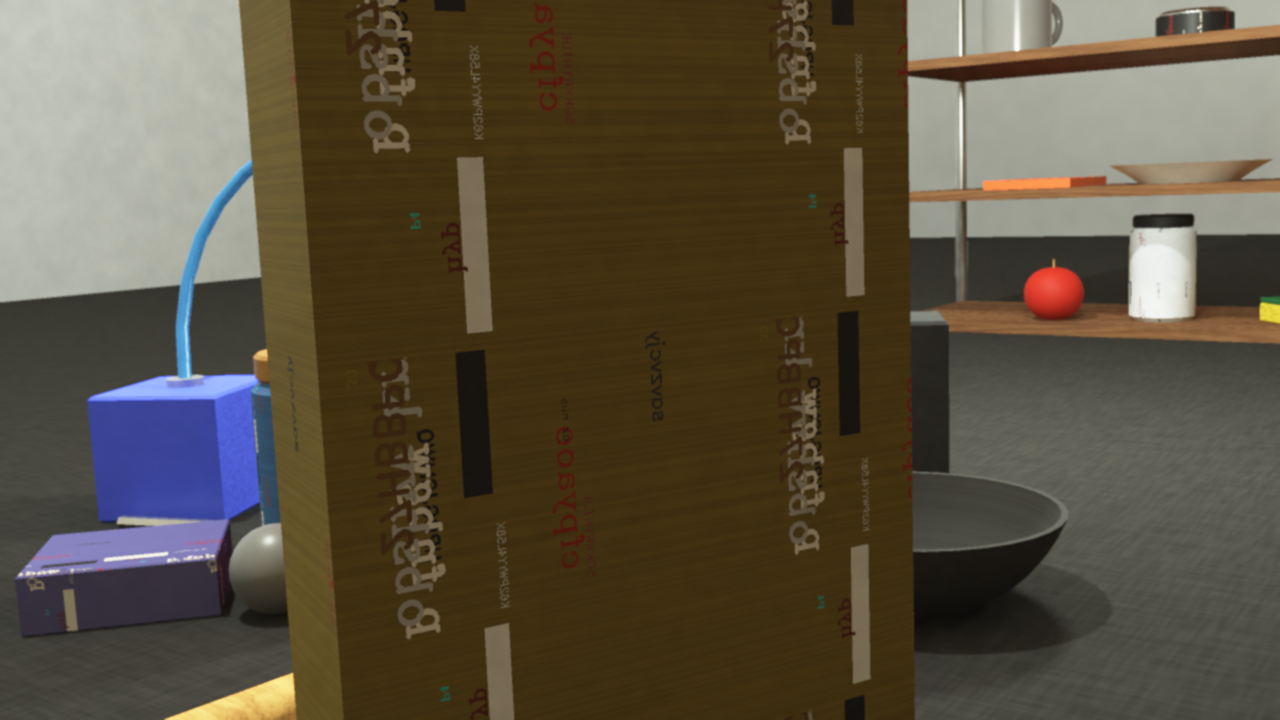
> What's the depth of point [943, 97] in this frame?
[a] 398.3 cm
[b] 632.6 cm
[a] 398.3 cm
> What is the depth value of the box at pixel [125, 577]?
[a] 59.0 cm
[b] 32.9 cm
[a] 59.0 cm
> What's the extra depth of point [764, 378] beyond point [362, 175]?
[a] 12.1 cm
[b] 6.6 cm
[b] 6.6 cm
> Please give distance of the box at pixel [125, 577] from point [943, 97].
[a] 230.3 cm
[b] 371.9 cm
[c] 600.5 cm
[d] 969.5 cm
[b] 371.9 cm
